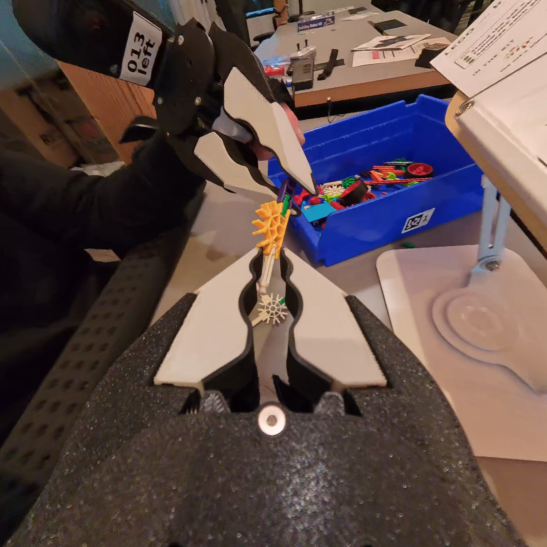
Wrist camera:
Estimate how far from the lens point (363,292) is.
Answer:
The camera is 29.4 cm from point (363,292).
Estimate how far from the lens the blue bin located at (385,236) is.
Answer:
The camera is 31.3 cm from the blue bin located at (385,236).
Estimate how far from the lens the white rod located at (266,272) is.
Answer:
The camera is 13.3 cm from the white rod located at (266,272).
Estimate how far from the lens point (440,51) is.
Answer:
The camera is 55.0 cm from point (440,51).
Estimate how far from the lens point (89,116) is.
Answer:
The camera is 228.4 cm from point (89,116).
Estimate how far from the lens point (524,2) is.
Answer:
The camera is 19.6 cm from point (524,2).
